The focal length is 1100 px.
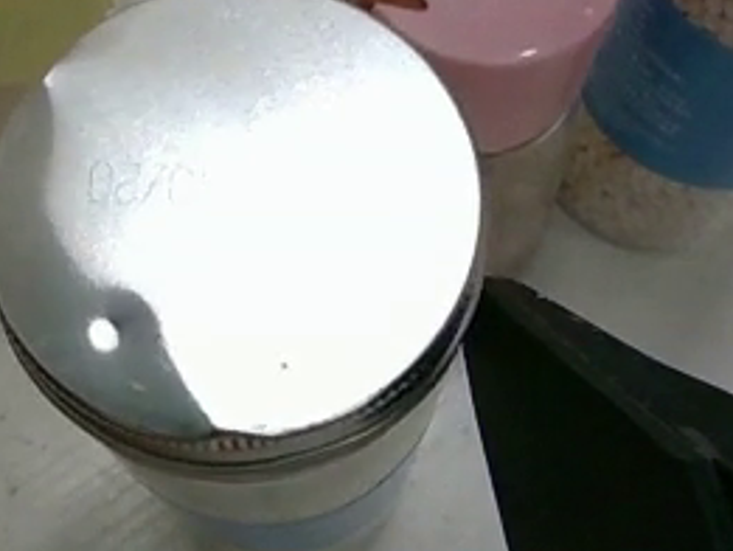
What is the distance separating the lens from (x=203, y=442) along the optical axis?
4.50 inches

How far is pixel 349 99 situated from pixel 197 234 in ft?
0.079

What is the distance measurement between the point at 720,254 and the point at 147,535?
0.157 metres

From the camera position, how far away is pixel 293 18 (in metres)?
0.132

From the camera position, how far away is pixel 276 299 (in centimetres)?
11.9

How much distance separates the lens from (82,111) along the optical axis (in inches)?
4.93

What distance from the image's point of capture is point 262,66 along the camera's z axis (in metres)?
0.129

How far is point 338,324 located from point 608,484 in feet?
0.102

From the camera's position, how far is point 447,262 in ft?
0.401

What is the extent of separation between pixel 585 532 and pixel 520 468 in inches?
0.83

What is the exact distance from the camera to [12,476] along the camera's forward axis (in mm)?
256

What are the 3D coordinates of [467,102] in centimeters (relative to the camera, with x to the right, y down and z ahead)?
(1.7, -3.0, 19.0)

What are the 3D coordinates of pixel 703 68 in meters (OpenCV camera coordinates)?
(0.061, -0.038, 0.210)

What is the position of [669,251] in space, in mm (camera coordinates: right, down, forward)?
(75, -7, 290)

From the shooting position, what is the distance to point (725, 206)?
0.261m

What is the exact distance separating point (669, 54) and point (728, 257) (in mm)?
91

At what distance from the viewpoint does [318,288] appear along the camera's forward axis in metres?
0.120

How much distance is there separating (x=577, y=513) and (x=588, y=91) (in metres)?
0.150
